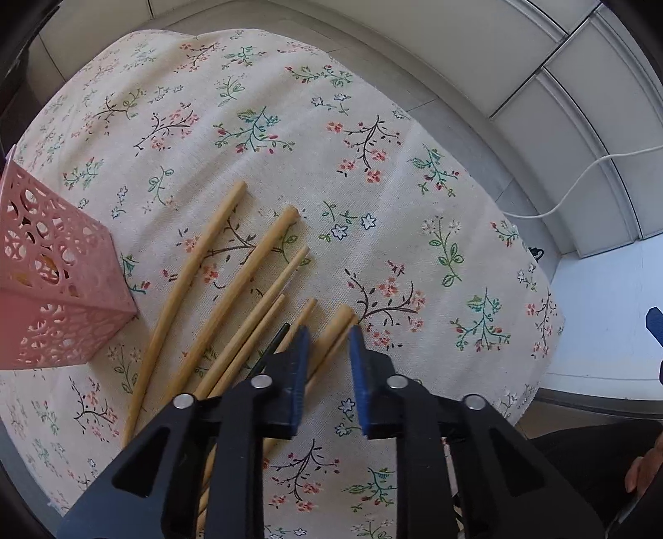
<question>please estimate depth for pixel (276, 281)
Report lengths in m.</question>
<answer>roughly 0.131 m</answer>
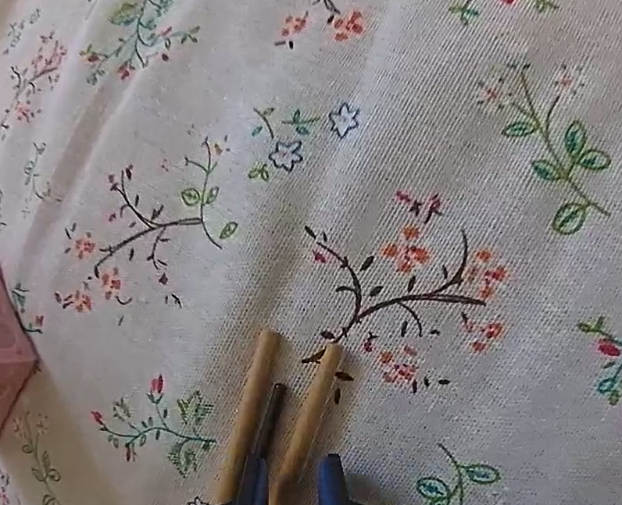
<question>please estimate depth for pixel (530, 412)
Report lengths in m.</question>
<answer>roughly 0.103 m</answer>
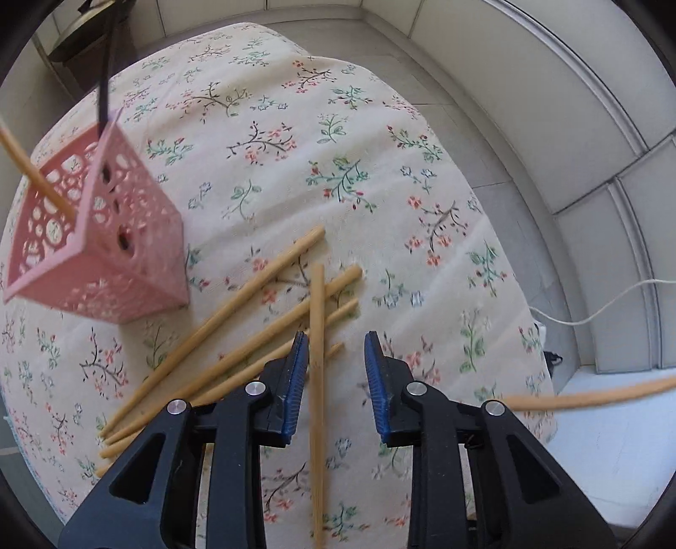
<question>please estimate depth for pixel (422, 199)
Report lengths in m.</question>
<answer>roughly 0.188 m</answer>
